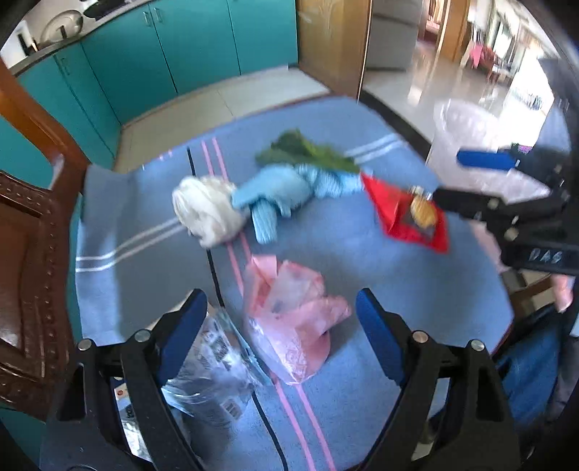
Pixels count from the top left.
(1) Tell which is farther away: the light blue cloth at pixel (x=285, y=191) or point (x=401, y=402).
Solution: light blue cloth at pixel (x=285, y=191)
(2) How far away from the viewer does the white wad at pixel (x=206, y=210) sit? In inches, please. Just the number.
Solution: 6.6
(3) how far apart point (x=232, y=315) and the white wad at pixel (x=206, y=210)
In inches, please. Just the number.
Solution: 3.4
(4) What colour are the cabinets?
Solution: The cabinets are teal.
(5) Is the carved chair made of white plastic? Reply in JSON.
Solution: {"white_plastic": false, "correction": "The carved chair looks like dark brown wood."}
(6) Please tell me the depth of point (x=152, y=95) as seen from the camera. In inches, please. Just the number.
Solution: 39.7
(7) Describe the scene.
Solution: Several crumpled bags and wrappers in different colours lie scattered on a table with a striped blue cover. A dark gripper reaches in from the bottom, and another black robotic part is visible on the right. Cabinets and a carved wooden chair stand in the background.
